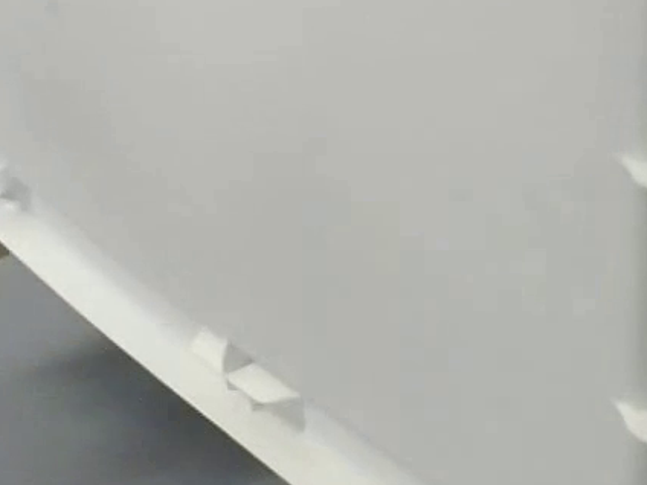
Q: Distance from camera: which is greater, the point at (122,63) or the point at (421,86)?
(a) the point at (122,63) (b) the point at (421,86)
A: a
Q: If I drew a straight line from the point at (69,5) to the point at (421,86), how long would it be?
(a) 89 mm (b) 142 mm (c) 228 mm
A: b
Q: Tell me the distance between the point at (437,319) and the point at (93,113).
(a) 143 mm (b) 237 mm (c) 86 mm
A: a
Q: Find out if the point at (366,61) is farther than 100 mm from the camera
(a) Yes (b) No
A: a
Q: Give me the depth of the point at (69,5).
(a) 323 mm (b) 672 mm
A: a
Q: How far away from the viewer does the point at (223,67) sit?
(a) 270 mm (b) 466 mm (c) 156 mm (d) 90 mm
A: a
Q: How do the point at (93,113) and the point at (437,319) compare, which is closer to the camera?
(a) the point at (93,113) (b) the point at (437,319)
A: b
